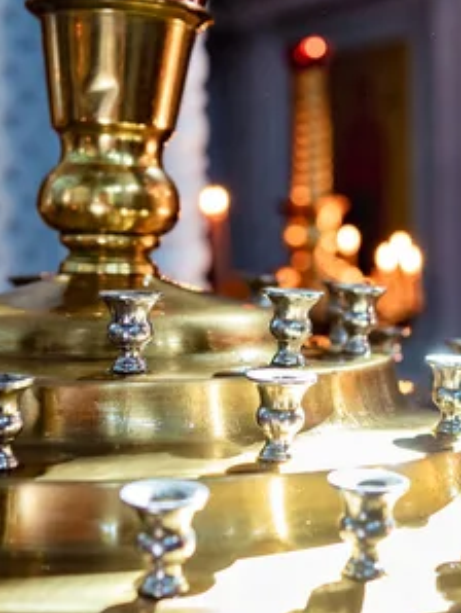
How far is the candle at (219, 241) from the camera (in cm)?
368.9
